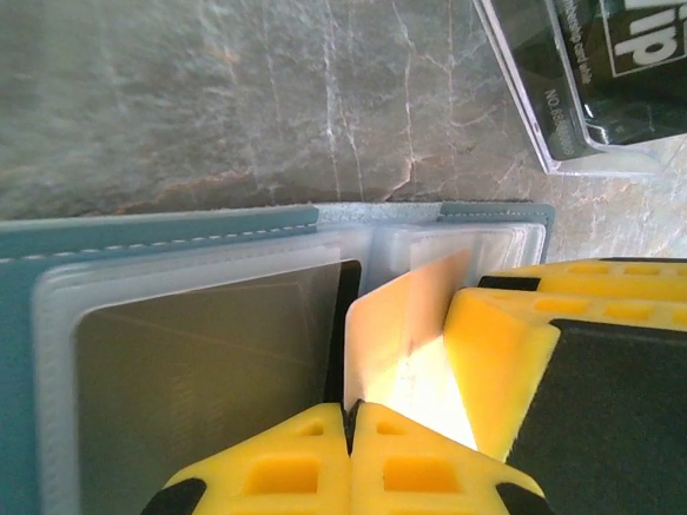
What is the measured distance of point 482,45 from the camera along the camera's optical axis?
0.110m

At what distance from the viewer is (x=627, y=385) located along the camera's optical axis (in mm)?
76

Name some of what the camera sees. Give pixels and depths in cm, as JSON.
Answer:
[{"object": "black VIP membership card", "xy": [614, 46], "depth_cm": 10.7}, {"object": "dark card", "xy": [207, 374], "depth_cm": 8.0}]

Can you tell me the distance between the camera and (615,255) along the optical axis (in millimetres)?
221

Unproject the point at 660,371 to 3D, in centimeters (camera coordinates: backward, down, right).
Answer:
(-7.3, 1.8, 5.0)

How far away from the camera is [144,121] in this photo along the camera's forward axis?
67mm

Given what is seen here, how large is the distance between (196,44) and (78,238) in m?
0.033

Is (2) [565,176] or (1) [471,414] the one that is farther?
(2) [565,176]

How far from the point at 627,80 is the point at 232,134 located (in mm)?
100

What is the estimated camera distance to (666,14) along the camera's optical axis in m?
0.098

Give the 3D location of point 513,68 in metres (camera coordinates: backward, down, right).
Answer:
(-0.118, -0.048, 0.043)

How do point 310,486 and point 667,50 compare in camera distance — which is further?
point 667,50

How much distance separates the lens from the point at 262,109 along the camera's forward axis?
0.078 m

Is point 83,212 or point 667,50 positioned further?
point 667,50

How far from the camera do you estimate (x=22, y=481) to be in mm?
64

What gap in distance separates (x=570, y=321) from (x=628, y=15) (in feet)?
0.226

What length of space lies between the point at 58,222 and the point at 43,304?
0.037ft

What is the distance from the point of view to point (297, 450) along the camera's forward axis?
0.071 metres
